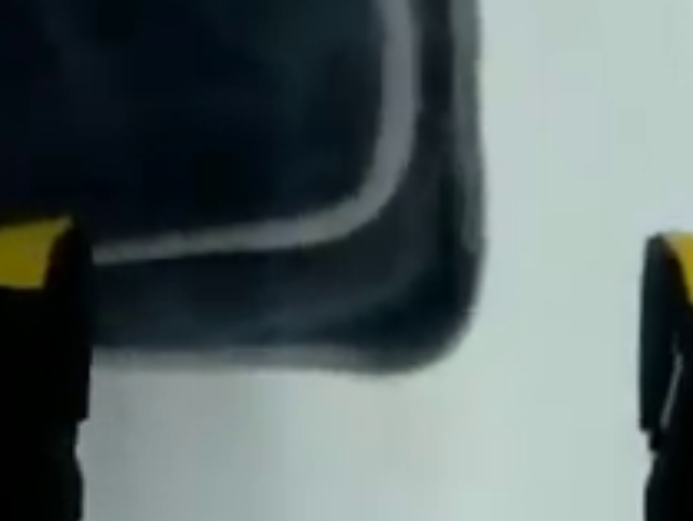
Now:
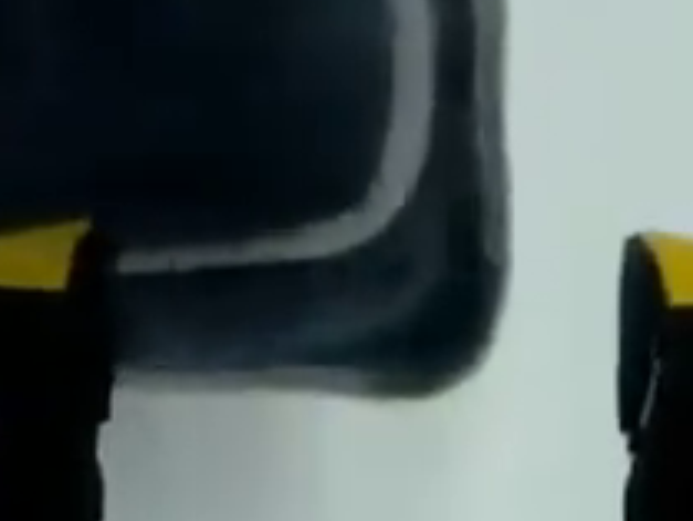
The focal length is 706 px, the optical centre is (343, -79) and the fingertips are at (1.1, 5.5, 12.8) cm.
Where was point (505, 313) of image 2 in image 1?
[483, 293]
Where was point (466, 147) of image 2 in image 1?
[448, 145]
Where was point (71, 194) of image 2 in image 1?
[82, 188]
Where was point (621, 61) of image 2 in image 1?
[591, 67]
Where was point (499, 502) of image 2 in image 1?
[483, 471]
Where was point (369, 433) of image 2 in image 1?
[356, 405]
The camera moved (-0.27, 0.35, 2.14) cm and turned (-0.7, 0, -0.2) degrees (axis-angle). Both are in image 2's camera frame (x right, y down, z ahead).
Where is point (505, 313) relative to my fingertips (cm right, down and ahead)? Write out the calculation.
Same point in image 1: (483, 293)
Lens distortion: too large to triangulate
Depth ≈ 17.0 cm
Right of the camera ≈ 4.5 cm
Down from the camera ≈ 10.9 cm
From the fingertips = (right, down, depth) − fingertips = (4.5, 10.9, 17.0) − (1.1, 5.5, 12.8) = (3.4, 5.4, 4.2) cm
Between the fingers? no
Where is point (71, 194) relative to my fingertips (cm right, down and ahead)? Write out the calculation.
Same point in image 1: (82, 188)
Lens distortion: too large to triangulate
Depth ≈ 14.1 cm
Right of the camera ≈ -6.1 cm
Down from the camera ≈ 6.1 cm
From the fingertips = (right, down, depth) − fingertips = (-6.1, 6.1, 14.1) − (1.1, 5.5, 12.8) = (-7.2, 0.6, 1.3) cm
Between the fingers? no
